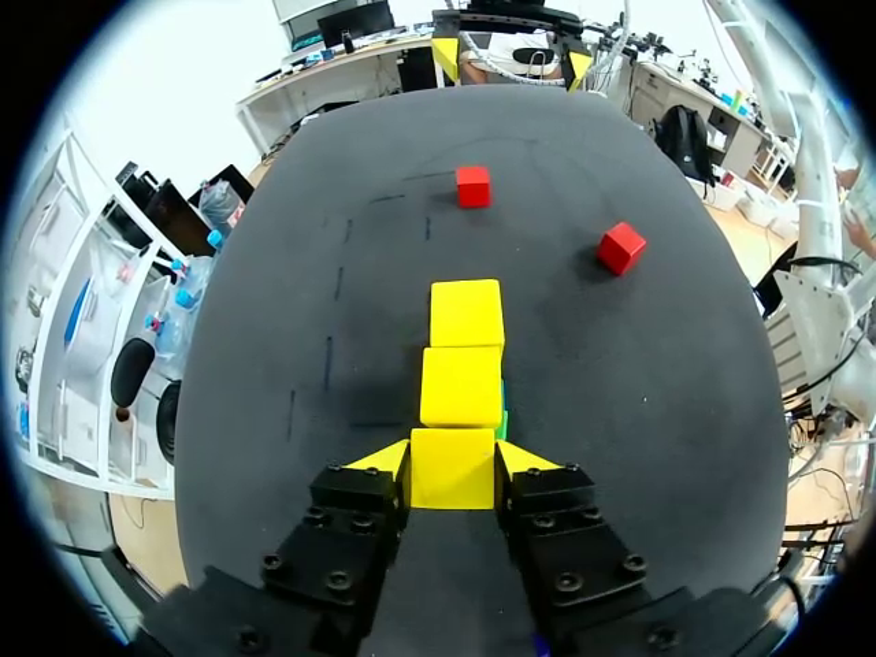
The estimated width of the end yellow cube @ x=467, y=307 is 30 mm.
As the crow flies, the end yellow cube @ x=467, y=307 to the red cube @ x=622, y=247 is 165 mm.
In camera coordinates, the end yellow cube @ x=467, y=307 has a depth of 122 mm.
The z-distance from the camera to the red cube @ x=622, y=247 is 199 mm.
